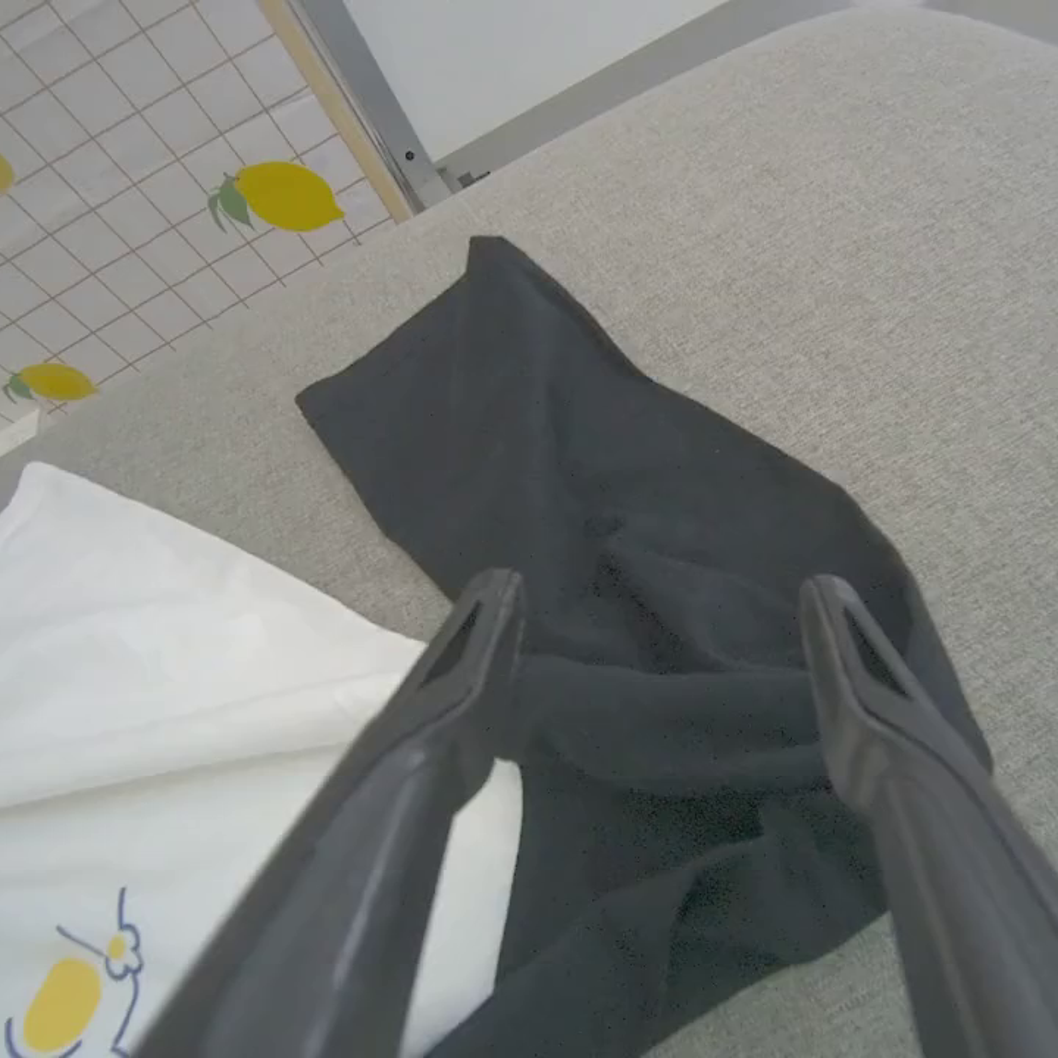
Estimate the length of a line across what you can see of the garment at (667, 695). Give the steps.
Actual size ~ 21.1 cm
Endpoints: (585, 311), (731, 992)
Size in the image = sqrt((731 - 585)**2 + (992 - 311)**2) = 696 px
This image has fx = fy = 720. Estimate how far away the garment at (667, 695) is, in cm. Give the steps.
Depth = focal length * actual size / size in the image = 720 * 21.1 / 696 = 21.8 cm
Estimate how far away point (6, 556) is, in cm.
29.4
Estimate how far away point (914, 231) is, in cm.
26.2
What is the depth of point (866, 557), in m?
0.194
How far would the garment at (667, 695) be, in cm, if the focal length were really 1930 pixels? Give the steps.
Depth = focal length * actual size / size in the image = 1930 * 21.1 / 696 = 58.5 cm
